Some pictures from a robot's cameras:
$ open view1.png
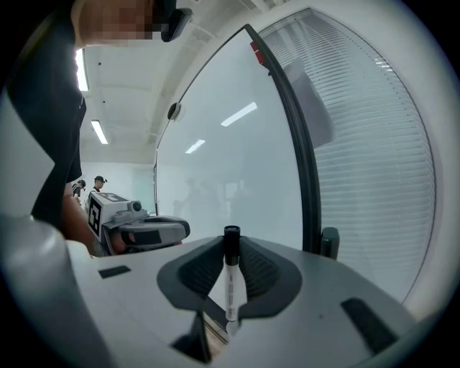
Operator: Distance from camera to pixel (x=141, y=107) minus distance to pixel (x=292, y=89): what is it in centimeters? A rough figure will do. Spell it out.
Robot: Two hundred five centimetres
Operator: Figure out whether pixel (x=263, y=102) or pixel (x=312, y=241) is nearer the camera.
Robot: Pixel (x=312, y=241)
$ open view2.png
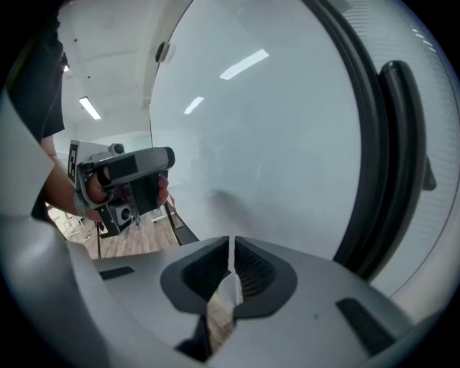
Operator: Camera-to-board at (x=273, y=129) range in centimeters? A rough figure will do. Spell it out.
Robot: Nine centimetres
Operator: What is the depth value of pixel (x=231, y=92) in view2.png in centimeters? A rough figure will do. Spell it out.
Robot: Eleven centimetres
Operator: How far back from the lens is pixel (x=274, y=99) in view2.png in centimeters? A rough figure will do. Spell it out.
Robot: Eight centimetres
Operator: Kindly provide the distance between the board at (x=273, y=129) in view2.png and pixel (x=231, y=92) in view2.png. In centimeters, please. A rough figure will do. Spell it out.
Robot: Eight centimetres
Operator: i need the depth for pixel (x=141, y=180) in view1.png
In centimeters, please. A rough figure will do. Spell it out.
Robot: Three hundred forty-nine centimetres
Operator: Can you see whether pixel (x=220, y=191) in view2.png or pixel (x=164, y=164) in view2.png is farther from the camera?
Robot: Pixel (x=220, y=191) in view2.png
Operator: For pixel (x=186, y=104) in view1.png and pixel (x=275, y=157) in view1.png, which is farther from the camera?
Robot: Pixel (x=186, y=104) in view1.png
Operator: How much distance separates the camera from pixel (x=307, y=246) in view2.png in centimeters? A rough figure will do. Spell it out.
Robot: Nine centimetres
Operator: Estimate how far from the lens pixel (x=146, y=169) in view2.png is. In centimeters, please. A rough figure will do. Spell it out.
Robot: Ten centimetres
